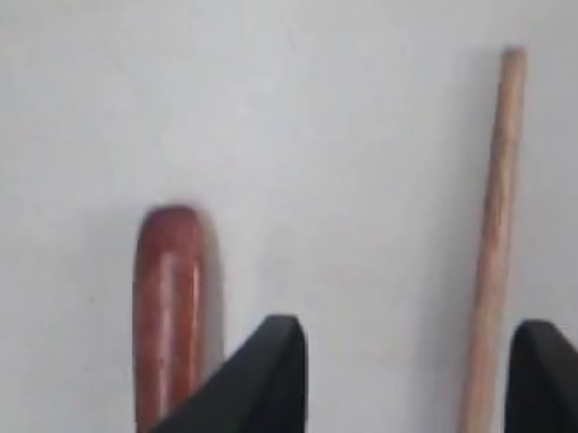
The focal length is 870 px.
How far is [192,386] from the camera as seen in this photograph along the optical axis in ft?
0.62

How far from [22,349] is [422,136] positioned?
101 mm

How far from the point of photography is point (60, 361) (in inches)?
8.02

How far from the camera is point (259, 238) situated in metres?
0.19

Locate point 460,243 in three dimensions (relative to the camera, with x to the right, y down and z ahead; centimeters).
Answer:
(3.7, 0.6, 18.3)

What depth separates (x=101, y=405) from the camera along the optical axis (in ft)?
0.67

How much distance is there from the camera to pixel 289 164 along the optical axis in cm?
18.7

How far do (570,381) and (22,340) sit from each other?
0.14 meters

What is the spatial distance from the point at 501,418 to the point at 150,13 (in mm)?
115

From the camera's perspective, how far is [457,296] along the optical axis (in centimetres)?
18.5

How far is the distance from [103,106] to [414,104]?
6.8 centimetres

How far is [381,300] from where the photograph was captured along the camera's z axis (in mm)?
188

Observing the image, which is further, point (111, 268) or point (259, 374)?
point (111, 268)

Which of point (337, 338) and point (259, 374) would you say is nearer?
point (259, 374)

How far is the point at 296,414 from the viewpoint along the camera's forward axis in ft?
0.36

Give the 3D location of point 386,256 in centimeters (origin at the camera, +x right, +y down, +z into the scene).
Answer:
(2.1, 0.9, 18.6)

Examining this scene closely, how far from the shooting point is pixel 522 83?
17.5 cm

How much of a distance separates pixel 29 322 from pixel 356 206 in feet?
0.26

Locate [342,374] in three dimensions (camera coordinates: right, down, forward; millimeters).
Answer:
(12, 34, 192)

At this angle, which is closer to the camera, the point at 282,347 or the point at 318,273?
the point at 282,347

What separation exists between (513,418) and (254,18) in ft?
0.35
